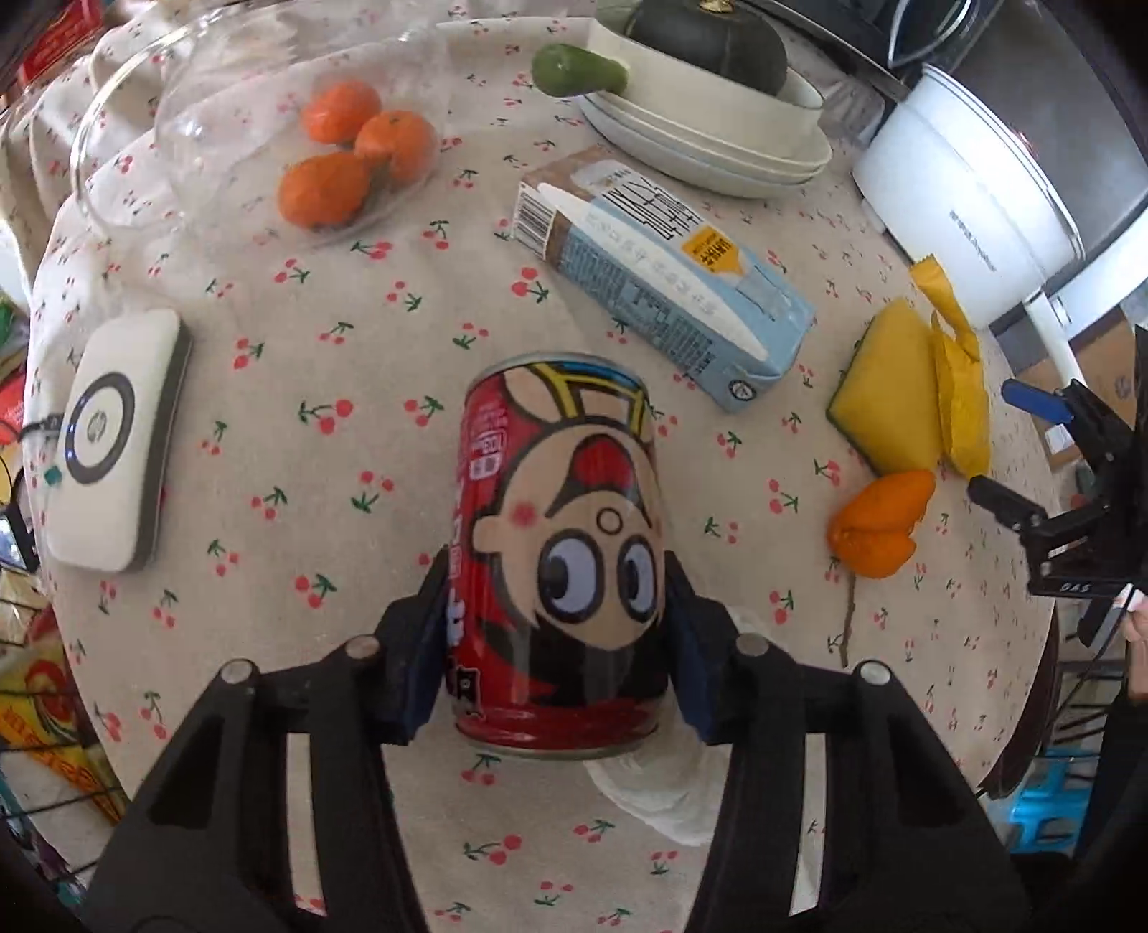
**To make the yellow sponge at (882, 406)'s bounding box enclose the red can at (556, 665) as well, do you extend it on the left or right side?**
left

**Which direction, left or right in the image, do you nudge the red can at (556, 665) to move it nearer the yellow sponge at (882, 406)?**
right

